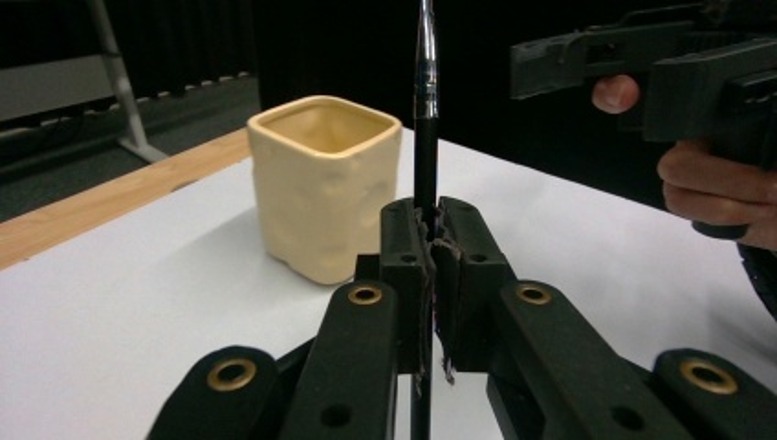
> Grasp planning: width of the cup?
96 mm
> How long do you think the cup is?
140 mm
